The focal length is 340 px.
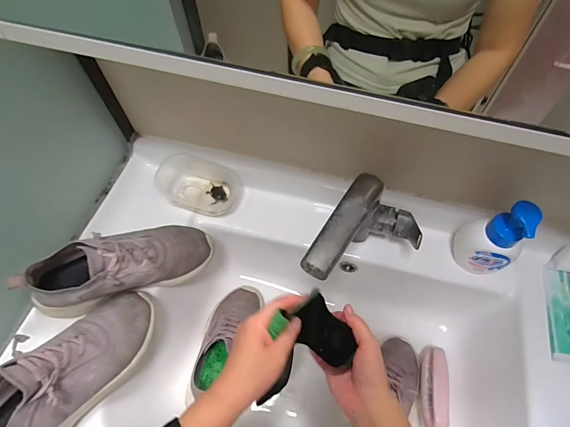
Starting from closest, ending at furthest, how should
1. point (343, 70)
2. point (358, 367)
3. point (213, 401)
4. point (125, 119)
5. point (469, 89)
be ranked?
point (213, 401) < point (358, 367) < point (469, 89) < point (125, 119) < point (343, 70)

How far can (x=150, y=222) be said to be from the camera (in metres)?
0.602

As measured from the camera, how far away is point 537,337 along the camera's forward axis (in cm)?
47.5

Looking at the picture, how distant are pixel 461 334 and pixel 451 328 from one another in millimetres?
18

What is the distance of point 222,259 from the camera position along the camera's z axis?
64.3 centimetres

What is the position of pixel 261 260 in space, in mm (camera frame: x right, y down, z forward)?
(-44, 91, 682)

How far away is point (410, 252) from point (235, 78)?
406mm

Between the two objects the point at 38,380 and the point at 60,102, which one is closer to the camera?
the point at 38,380

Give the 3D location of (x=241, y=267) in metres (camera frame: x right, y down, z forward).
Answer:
(-0.080, 0.102, 0.669)

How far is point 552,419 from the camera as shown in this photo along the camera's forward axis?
42.6 cm

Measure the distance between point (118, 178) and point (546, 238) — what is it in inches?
28.36

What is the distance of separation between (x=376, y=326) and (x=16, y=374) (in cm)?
51.7

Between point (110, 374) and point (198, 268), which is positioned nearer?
point (110, 374)

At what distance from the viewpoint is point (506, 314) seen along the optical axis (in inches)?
19.85

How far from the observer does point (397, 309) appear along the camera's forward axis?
625 mm

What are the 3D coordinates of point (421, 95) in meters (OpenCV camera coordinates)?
(0.221, -0.190, 0.537)

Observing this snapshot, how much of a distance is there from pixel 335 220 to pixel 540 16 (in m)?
1.490

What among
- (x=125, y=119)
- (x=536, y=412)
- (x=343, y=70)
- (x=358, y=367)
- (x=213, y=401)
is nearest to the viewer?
(x=213, y=401)

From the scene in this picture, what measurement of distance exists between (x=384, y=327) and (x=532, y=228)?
32.6 centimetres

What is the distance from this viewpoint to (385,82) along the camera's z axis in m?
0.634

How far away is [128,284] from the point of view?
48.1 centimetres

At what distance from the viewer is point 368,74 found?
0.657m

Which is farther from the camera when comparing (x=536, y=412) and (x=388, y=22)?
(x=388, y=22)
